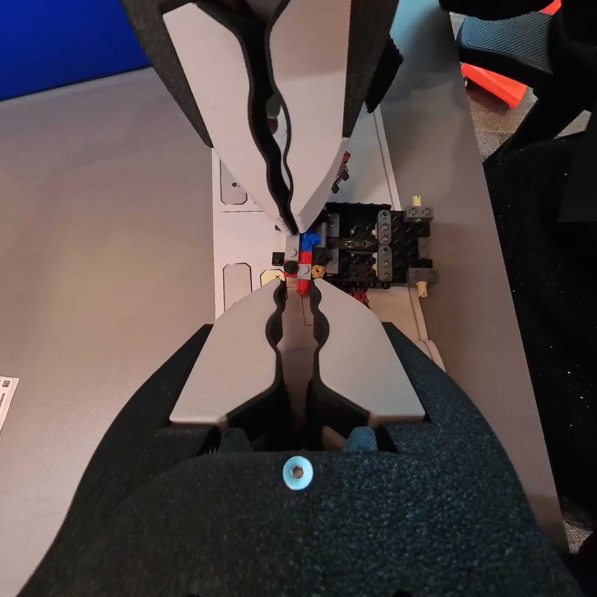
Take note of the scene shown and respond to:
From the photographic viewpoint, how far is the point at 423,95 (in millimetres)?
204

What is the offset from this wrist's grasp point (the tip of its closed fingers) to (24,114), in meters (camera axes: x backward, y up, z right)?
(-0.029, 0.119, -0.190)

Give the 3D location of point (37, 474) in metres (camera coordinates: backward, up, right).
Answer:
(-0.126, -0.088, -0.131)

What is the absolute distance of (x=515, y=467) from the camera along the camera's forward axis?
142 millimetres

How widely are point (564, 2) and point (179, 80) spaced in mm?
409

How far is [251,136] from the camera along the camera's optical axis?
4.13 inches

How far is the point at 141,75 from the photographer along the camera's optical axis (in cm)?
18.8

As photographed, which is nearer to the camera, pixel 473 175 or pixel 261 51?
pixel 261 51

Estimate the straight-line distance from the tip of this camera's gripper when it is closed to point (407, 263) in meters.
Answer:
0.07

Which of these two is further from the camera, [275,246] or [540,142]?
[540,142]

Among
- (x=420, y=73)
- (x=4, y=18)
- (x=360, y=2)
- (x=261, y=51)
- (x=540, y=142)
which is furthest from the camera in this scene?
(x=540, y=142)

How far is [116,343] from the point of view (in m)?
0.14

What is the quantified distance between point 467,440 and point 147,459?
0.07m

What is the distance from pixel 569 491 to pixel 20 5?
1.578 ft

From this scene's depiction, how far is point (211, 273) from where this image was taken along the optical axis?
0.16 meters

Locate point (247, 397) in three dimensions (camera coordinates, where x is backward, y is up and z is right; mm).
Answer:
(-69, -27, -14)

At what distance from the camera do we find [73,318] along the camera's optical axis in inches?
5.70

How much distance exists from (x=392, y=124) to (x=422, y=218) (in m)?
0.10

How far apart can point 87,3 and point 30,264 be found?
0.16m

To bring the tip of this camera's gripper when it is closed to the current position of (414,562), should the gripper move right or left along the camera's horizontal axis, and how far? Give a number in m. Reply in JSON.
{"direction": "right", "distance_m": 0.018}

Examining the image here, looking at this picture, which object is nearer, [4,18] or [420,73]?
[4,18]

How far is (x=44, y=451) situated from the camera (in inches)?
5.05

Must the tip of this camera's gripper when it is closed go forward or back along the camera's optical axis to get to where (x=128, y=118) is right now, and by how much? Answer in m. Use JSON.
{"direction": "forward", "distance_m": 0.035}

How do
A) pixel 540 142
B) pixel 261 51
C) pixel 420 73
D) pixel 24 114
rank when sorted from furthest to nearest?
pixel 540 142 > pixel 420 73 > pixel 24 114 > pixel 261 51

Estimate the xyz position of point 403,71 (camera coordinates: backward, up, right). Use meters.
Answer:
(-0.208, 0.189, 0.087)

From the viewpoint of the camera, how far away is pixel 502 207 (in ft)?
0.73

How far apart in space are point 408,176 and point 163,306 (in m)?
0.19
